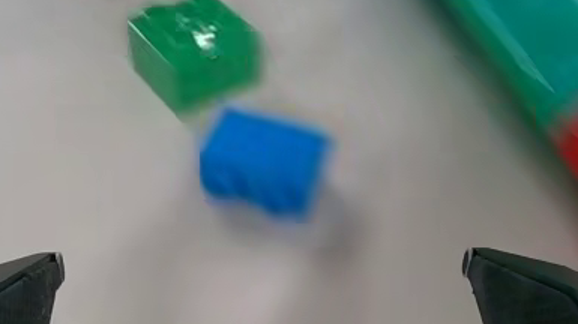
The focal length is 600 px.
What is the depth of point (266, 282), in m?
0.149
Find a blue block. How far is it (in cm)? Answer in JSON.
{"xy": [266, 161], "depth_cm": 15.9}
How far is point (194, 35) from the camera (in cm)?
19.0
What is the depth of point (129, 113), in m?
0.190
